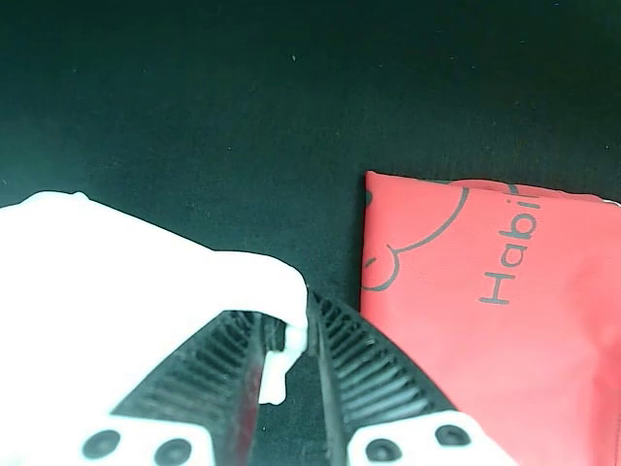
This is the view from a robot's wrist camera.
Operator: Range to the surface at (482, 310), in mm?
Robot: 222 mm
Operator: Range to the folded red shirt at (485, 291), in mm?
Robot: 222 mm
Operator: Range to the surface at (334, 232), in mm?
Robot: 235 mm
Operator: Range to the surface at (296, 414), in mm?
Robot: 226 mm
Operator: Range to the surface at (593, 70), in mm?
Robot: 266 mm
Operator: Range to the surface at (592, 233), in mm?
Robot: 229 mm
